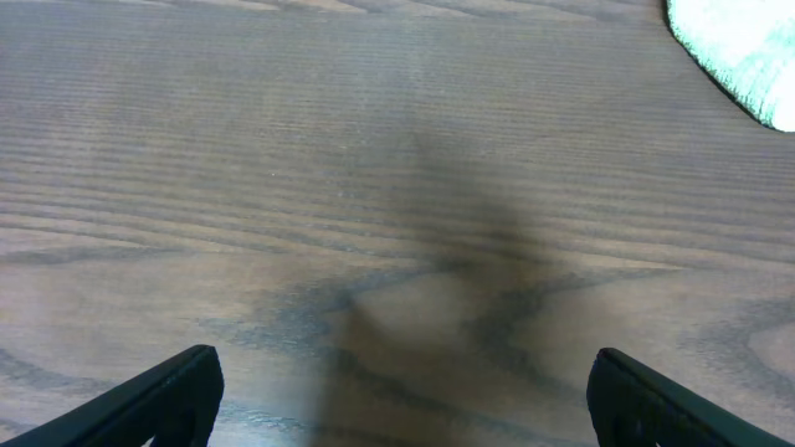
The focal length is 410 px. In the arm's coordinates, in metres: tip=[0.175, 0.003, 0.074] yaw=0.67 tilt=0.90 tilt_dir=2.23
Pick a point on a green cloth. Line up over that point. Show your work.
Green cloth: at (735, 32)
Going straight down, the gripper lands at: (394, 389)
Gap right in the picture ≈ 0.223 m
Gap up in the picture ≈ 0.217 m
Picture right, in the arm's axes = (cos(yaw), sin(yaw)) = (cos(0.67), sin(0.67)) = (0.784, 0.621)
Picture up, in the arm's axes = (-sin(yaw), cos(yaw)) = (-0.621, 0.784)
Move = gap right × picture right + gap up × picture up = 0.223 × (0.784, 0.621) + 0.217 × (-0.621, 0.784) = (0.040, 0.309) m
New position = tip + move = (0.175, 0.003) + (0.040, 0.309) = (0.215, 0.312) m
Length of the move = √(0.040² + 0.309²) = 0.312 m
Lined up already (within 0.02 m)? 0.312 ≥ 0.02, so no
